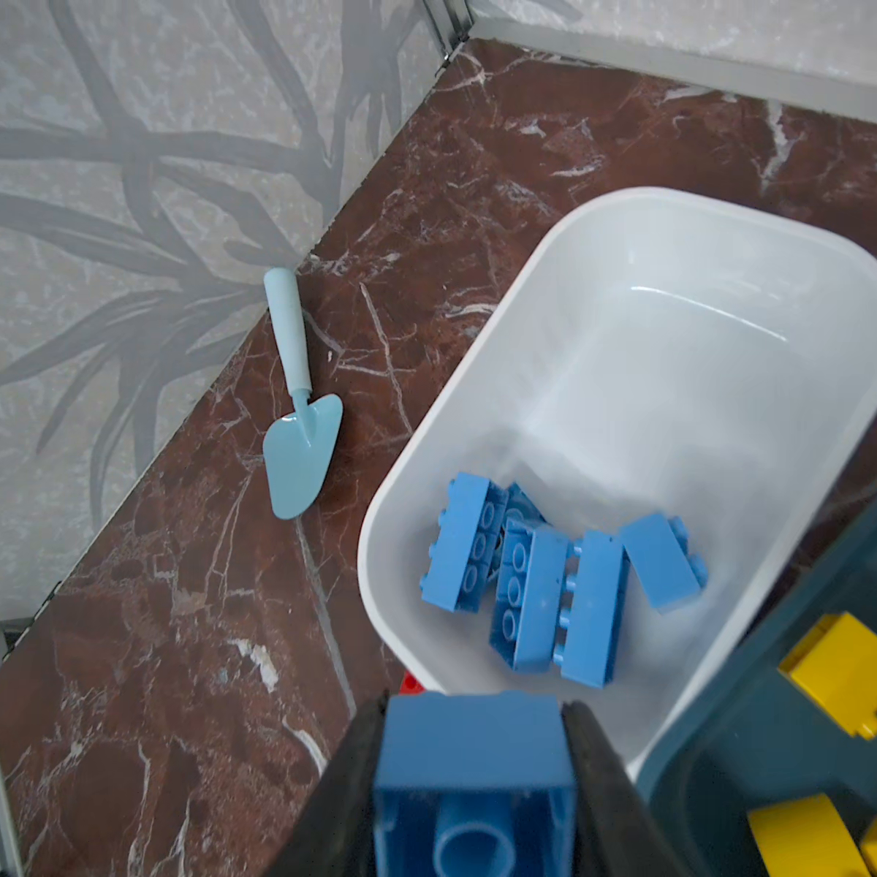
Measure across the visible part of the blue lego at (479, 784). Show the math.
True size ≈ 2.9 cm
Opposite edges: (374, 784), (575, 784)
Size in the image = 575 - 374 = 201 px
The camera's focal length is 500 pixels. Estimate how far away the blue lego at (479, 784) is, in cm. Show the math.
Depth = focal length × true size / size in the image = 500 × 2.9 / 201 = 7.2 cm
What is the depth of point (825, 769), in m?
0.201
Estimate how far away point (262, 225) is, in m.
0.479
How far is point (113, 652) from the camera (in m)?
0.390
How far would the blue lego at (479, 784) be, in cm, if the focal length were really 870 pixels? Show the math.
Depth = focal length × true size / size in the image = 870 × 2.9 / 201 = 12.6 cm
